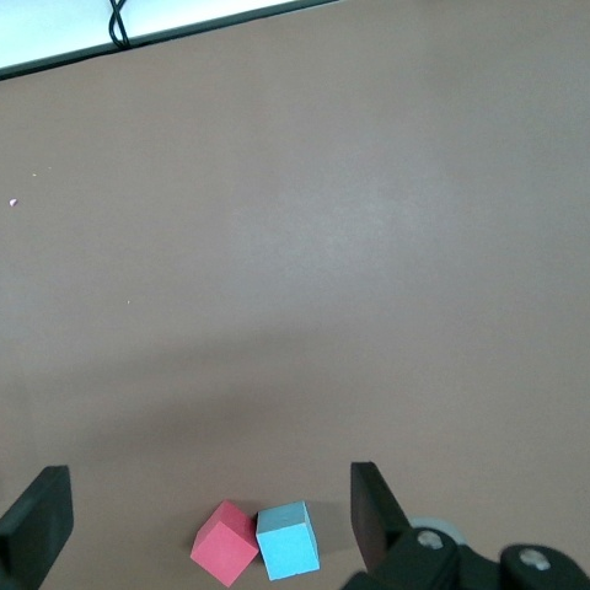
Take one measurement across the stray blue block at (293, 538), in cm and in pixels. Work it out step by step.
Actual span: about 6.7 cm
Edge pixels: (259, 547), (314, 534)
Span in the image = sqrt((314 - 259)^2 + (547 - 534)^2) = 57 px
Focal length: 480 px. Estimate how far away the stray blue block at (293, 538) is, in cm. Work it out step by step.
Depth = focal length * actual span / span in the image = 480 * 6.7 / 57 = 56.4 cm
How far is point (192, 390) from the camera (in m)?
0.62
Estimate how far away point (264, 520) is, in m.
0.59
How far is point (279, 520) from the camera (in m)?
0.58
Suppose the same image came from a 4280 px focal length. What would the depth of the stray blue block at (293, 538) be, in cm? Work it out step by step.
Depth = focal length * actual span / span in the image = 4280 * 6.7 / 57 = 503.1 cm
